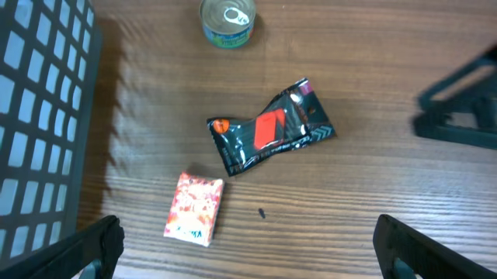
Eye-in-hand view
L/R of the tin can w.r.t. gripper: left
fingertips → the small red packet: 19 centimetres
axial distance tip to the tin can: 30 centimetres
